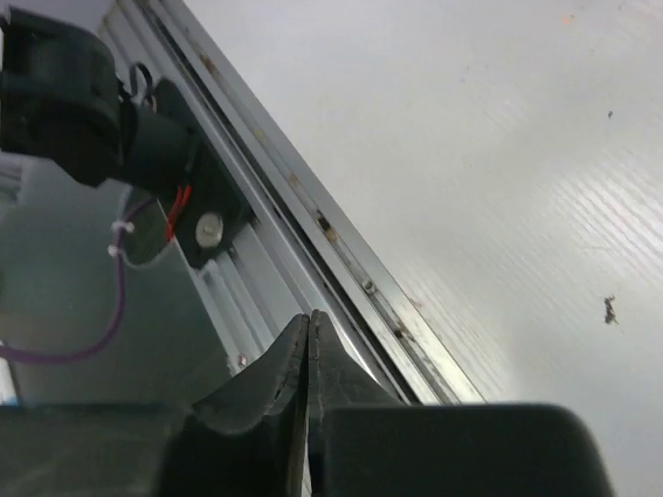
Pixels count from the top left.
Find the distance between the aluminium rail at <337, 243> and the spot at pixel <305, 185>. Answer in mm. About 52 millimetres.
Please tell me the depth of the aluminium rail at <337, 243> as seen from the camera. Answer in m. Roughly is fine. About 0.30 metres.
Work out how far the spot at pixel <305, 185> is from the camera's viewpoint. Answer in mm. About 320 millimetres.
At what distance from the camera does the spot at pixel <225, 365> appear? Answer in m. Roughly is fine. About 0.33 metres.
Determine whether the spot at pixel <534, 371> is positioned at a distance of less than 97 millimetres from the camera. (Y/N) N.
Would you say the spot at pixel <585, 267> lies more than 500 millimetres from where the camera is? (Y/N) N.
